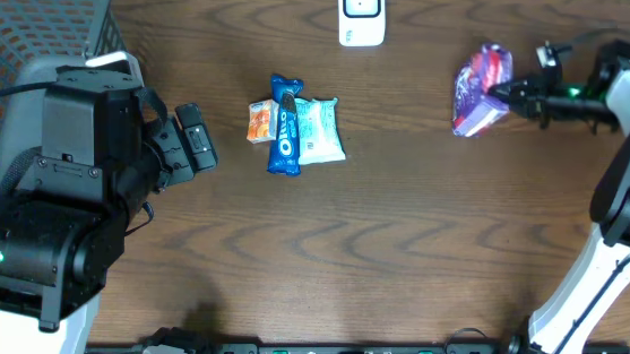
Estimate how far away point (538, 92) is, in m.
0.809
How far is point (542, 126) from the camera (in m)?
0.871
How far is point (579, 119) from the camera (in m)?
0.824
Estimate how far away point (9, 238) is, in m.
0.315
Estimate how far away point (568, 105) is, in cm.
81.3
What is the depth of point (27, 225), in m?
0.318
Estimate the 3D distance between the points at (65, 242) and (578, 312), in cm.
57.9
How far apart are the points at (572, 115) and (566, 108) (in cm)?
1.8
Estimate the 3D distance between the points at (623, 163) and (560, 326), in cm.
22.6
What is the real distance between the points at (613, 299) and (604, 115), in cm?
30.7
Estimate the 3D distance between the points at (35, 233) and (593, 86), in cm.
73.0
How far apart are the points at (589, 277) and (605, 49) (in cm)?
40.7
